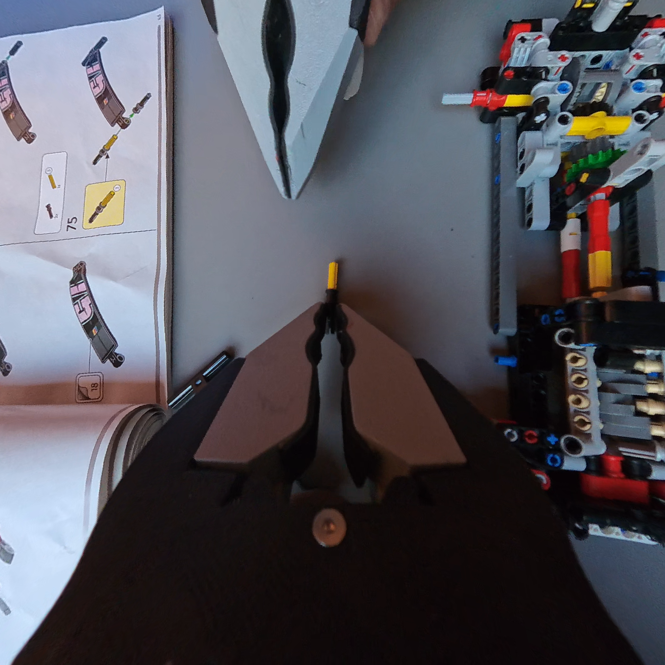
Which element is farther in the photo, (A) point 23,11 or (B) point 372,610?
(A) point 23,11

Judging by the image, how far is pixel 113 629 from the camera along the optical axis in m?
0.039

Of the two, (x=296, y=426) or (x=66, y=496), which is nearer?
(x=296, y=426)

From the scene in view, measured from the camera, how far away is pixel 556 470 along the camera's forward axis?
11.1 centimetres

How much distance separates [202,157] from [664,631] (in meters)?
0.334

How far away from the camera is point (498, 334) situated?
0.141m

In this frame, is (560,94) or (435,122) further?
(435,122)

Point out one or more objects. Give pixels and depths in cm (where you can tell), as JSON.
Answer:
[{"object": "open instruction booklet", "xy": [90, 215], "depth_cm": 17.0}, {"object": "partly built brick model", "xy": [583, 215]}, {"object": "small black pin", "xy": [331, 296]}, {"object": "grey table", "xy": [396, 233], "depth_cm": 15.8}]

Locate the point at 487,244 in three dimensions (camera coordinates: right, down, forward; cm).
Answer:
(8.5, -4.8, 15.3)

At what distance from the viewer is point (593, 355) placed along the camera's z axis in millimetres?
109

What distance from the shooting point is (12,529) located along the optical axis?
113 millimetres

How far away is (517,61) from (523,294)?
0.120 meters

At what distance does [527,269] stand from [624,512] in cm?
11.0

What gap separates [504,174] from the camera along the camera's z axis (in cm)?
14.6

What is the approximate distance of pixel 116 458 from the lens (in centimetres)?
12.1

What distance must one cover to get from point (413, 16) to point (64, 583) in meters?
0.345

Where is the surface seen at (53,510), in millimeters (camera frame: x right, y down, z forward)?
(-112, 71, 112)

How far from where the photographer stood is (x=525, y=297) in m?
0.147
